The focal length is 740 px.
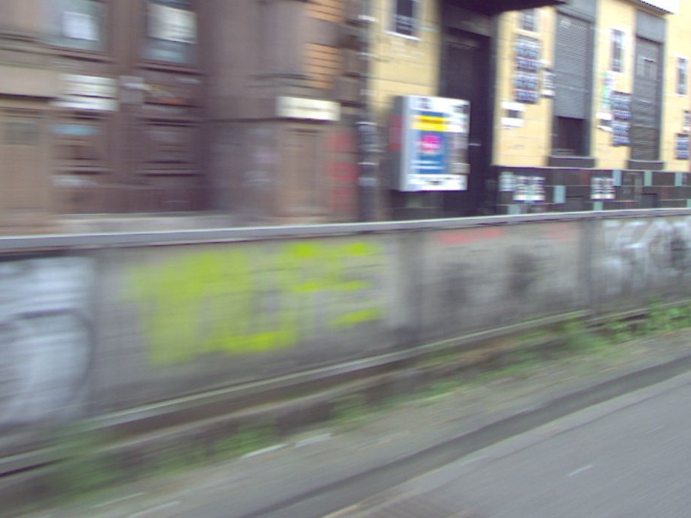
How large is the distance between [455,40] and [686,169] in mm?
7214

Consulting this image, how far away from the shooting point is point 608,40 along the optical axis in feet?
39.1

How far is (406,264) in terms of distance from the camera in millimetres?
4450

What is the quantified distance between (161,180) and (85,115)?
0.95 metres

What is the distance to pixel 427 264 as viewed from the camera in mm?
4616

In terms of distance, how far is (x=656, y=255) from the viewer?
6633 millimetres

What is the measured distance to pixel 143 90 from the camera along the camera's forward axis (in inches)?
265

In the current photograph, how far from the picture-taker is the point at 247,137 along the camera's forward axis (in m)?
7.00

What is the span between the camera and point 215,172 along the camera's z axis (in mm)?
7344

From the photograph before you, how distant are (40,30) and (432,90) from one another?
4.86 meters

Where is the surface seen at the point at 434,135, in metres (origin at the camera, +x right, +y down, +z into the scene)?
(1.00, -1.33, 8.22)

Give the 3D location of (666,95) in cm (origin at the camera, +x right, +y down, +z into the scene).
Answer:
(596, -293, 1370)

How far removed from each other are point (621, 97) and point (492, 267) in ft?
28.2

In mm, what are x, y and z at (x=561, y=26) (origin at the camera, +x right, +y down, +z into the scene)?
(3219, -3338, 10887)

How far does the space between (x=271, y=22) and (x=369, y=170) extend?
1.81m

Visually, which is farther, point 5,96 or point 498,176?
point 498,176

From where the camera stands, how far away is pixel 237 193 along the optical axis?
714 cm

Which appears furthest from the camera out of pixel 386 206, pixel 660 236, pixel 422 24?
pixel 422 24

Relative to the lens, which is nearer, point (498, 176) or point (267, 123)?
point (267, 123)

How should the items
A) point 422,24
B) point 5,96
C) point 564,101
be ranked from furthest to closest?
point 564,101
point 422,24
point 5,96

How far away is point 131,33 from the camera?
6567mm

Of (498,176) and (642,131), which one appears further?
(642,131)

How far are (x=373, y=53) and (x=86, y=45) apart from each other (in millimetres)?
3130
